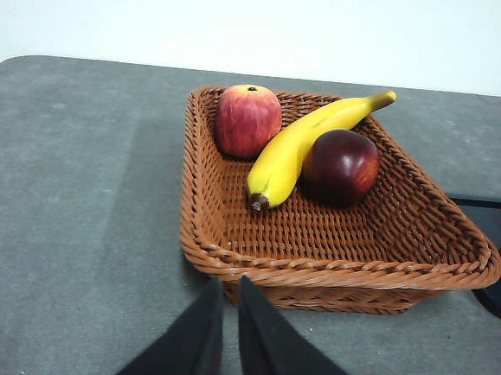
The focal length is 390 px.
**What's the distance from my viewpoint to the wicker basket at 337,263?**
Maybe 21.7cm.

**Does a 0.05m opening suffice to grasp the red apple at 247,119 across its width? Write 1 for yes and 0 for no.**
0

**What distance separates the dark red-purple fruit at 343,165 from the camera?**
Maybe 32.8cm.

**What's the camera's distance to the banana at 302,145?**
Roughly 36.9cm.

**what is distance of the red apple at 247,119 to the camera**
About 38.0cm.

